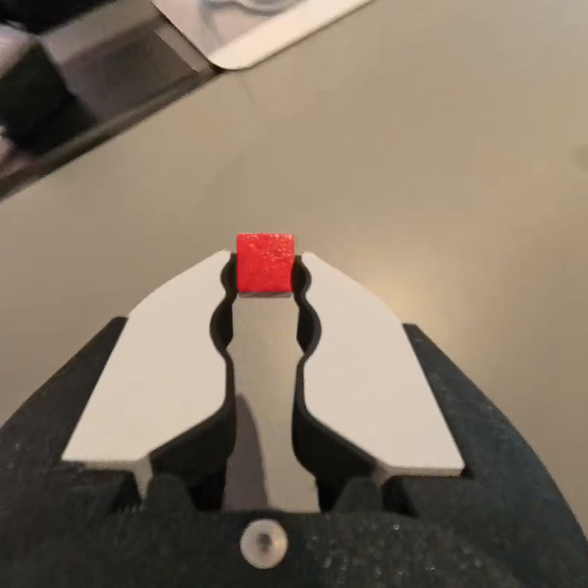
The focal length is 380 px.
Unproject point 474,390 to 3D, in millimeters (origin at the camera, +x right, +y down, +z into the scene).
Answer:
(36, 20, 80)

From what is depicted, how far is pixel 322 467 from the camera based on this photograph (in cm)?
7.5

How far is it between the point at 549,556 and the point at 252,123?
0.37 meters

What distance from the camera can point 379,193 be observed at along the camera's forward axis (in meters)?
0.33

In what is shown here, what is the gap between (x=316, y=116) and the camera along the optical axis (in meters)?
0.36

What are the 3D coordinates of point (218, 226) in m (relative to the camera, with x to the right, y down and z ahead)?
(-0.066, -0.059, 0.315)

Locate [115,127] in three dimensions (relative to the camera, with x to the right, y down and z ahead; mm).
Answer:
(-173, -162, 347)

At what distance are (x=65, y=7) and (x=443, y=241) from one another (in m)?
0.97

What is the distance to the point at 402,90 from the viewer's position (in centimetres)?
37.1

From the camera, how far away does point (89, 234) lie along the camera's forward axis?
30.9cm

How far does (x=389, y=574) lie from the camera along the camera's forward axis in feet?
0.16

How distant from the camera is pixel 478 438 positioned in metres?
0.07

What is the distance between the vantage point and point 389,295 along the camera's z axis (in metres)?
0.30

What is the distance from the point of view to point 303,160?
341mm
